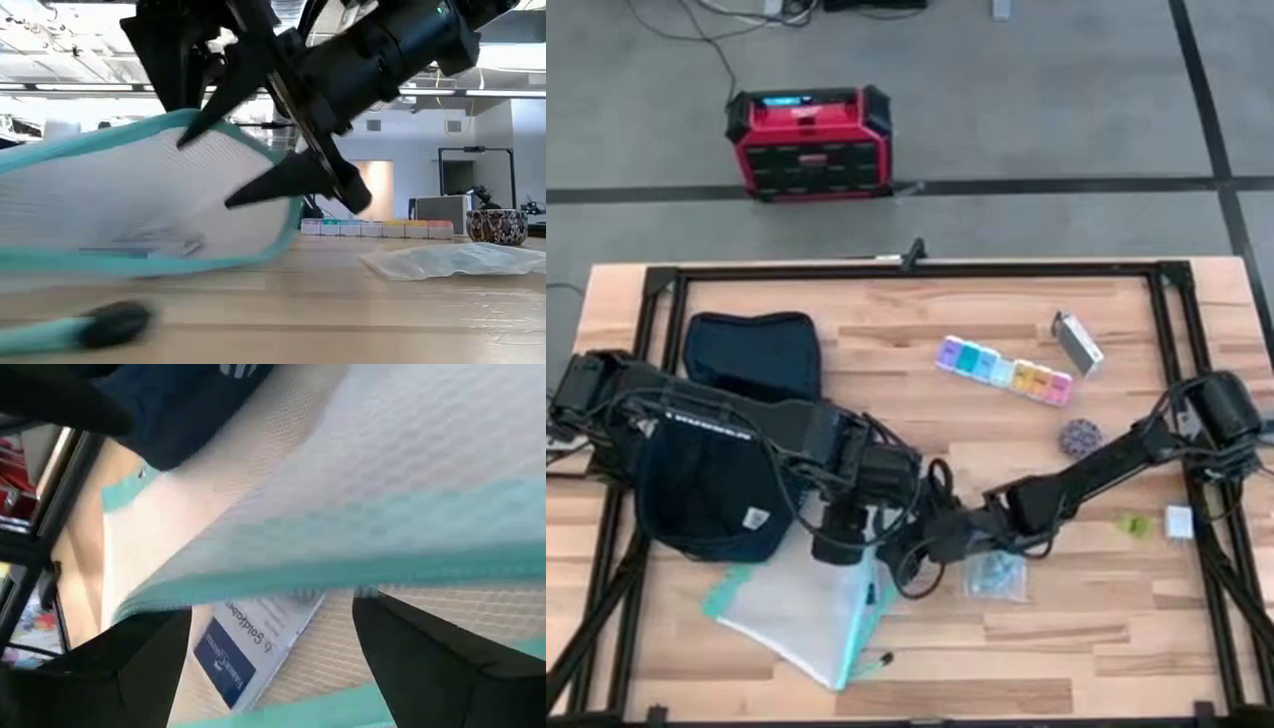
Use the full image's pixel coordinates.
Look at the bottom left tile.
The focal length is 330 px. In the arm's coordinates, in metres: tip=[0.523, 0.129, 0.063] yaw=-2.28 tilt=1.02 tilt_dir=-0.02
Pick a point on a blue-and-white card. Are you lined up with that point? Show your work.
Blue-and-white card: pixel (242, 636)
Where the gripper would land, going straight down: (362, 619)
Gap right in the image ≈ -0.073 m
Gap up in the image ≈ -0.003 m
Image right, in the arm's axes = (cos(yaw), sin(yaw)) = (cos(-2.28), sin(-2.28)) = (-0.651, -0.759)
Image up, in the arm's axes = (-sin(yaw), cos(yaw)) = (0.759, -0.651)
Move = gap right * image right + gap up * image up = -0.073 * (-0.651, -0.759) + (-0.003) * (0.759, -0.651) = (0.045, 0.057) m
New position = tip + move = (0.523, 0.129) + (0.045, 0.057) = (0.568, 0.186) m
Distance to move = sqrt(0.045^2 + 0.057^2) = 0.073 m
Lined up (within 0.02 m)? 0.073 >= 0.02, so no
